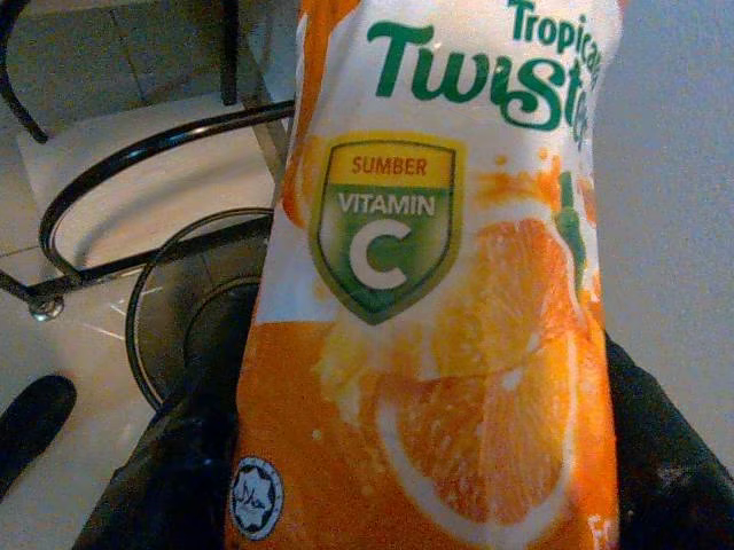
How far should the jaws open to grab the label? About 0.020 meters
what depth is the label at About 0.060 meters
